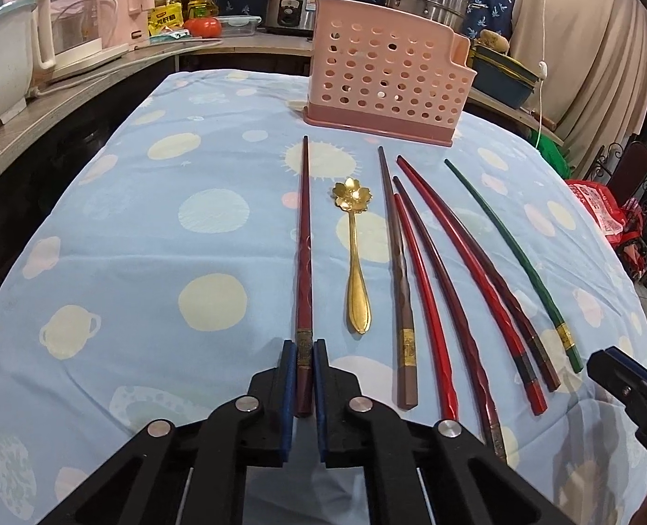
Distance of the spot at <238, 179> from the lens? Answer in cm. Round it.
Close to 20 centimeters.
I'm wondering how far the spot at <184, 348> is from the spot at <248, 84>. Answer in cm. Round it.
It's about 41 centimeters.
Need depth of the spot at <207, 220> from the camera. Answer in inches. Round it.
That's 7 inches.
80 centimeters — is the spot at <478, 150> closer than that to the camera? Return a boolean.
True
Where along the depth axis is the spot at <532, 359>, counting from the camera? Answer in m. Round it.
The spot at <532, 359> sits about 0.14 meters away.
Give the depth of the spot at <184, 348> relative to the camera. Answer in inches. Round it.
Depth: 5 inches.
